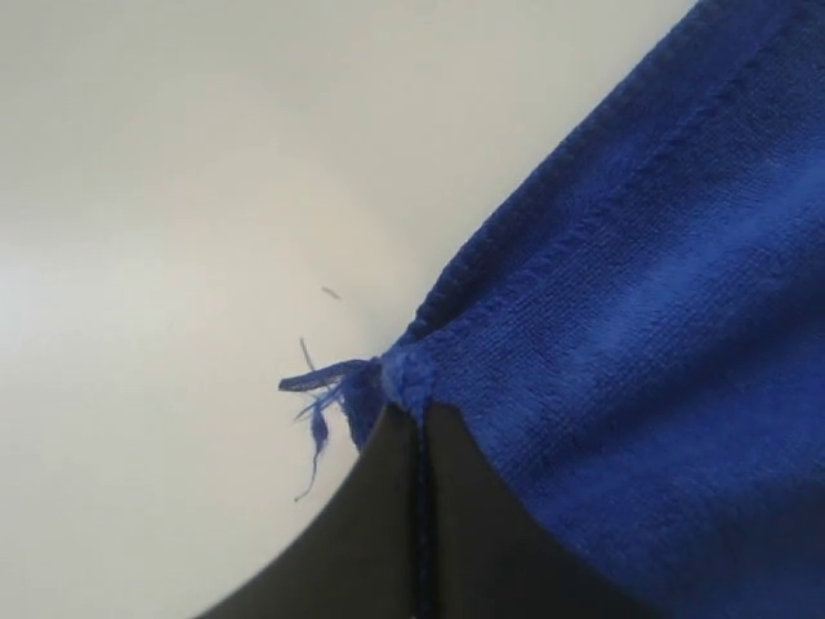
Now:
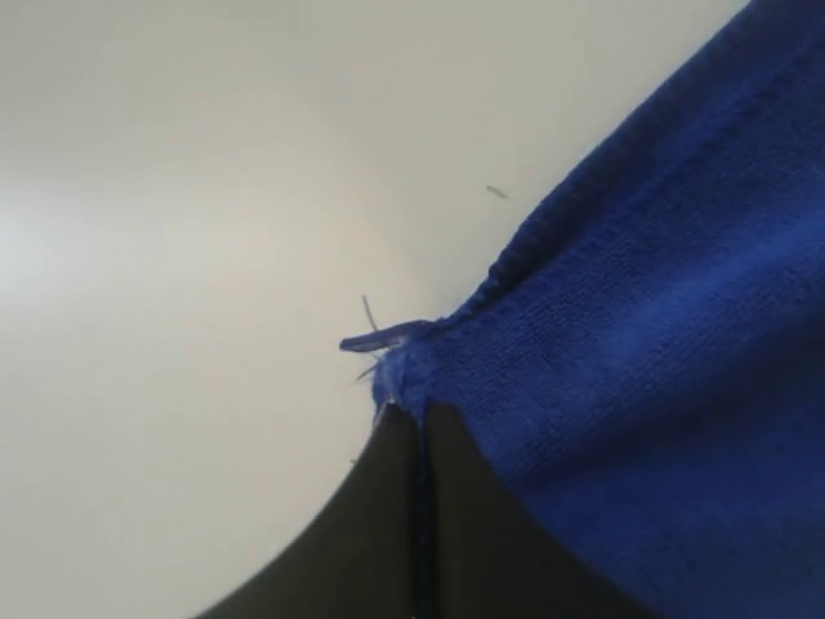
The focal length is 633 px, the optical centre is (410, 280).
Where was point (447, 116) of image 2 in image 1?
[281, 224]
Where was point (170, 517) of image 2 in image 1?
[33, 590]
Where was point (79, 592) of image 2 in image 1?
out of view
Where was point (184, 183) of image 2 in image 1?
[52, 274]
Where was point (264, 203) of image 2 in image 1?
[124, 294]
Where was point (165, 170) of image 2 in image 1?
[35, 262]
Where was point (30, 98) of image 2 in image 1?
out of view
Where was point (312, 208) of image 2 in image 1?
[166, 300]
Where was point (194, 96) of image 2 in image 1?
[62, 196]
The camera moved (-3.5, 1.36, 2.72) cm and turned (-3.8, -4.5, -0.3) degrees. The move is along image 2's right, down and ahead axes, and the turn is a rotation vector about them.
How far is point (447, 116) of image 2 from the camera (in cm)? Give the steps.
Match in image 1: (281, 224)
Lens distortion: small
Corrected for the turn = (281, 224) rotated by (3.8, 4.5, 0.3) degrees = (332, 182)
Shift in x = 332 − 447 = -115 px
Pixels from centre = 332 − 410 = -78 px
Depth = (focal length × move right − pixels from centre × move ahead) ÷ shift = (633 × (-3.5) − (-78) × 2.72) ÷ (-115) = (-2215.5 − (-212.16)) ÷ (-115) = -2003.34 ÷ (-115) = 17.4 cm
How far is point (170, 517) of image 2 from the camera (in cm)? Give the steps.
Match in image 1: (33, 590)
Lens distortion: small
Corrected for the turn = (33, 590) rotated by (3.8, 4.5, 0.3) degrees = (106, 526)
Shift in x = 106 − 170 = -64 px
Pixels from centre = 106 − 410 = -304 px
Depth = (focal length × move right − pixels from centre × move ahead) ÷ shift = (633 × (-3.5) − (-304) × 2.72) ÷ (-64) = (-2215.5 − (-826.88)) ÷ (-64) = -1388.62 ÷ (-64) = 21.7 cm
